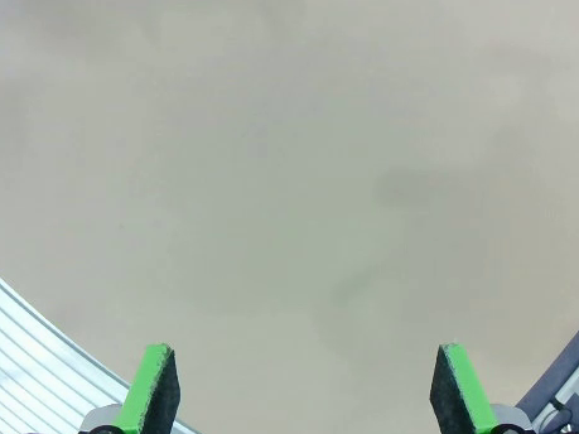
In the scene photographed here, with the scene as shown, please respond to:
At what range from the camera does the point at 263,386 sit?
0.392 m

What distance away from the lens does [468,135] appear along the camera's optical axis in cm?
35.6

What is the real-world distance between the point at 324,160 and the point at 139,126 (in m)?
0.156

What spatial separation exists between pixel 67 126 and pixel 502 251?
1.300ft

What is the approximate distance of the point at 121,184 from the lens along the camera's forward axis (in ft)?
1.217

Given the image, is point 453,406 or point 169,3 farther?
point 169,3

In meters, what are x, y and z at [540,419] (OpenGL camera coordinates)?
(0.852, -0.679, -1.282)

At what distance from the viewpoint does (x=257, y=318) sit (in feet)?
1.256

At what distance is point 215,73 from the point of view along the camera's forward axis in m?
0.357

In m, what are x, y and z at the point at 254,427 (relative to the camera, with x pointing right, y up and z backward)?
(-0.035, -0.197, -0.400)

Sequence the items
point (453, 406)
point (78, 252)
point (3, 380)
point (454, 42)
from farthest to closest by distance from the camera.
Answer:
point (3, 380), point (78, 252), point (454, 42), point (453, 406)

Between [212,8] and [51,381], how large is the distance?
20.08 inches

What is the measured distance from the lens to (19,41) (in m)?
0.358

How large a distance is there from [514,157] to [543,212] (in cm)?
5.8

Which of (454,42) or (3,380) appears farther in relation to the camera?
(3,380)

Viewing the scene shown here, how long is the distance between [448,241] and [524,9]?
22.1cm

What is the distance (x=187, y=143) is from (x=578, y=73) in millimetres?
352

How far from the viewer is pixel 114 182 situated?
1.217 ft

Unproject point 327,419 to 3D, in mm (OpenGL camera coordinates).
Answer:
(34, -188, -396)

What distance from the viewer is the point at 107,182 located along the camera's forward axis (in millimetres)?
371

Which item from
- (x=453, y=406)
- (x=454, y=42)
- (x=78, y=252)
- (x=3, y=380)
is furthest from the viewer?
(x=3, y=380)

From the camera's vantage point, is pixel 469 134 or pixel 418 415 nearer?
pixel 469 134

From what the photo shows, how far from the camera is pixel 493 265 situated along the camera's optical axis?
370 mm
